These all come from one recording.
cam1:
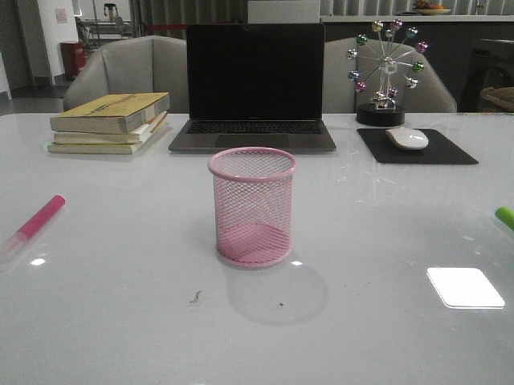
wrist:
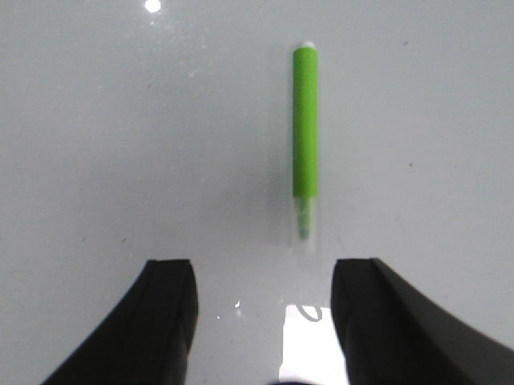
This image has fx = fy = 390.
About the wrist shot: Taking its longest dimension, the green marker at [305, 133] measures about 13 centimetres.
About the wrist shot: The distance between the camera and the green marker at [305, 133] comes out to 26 centimetres.
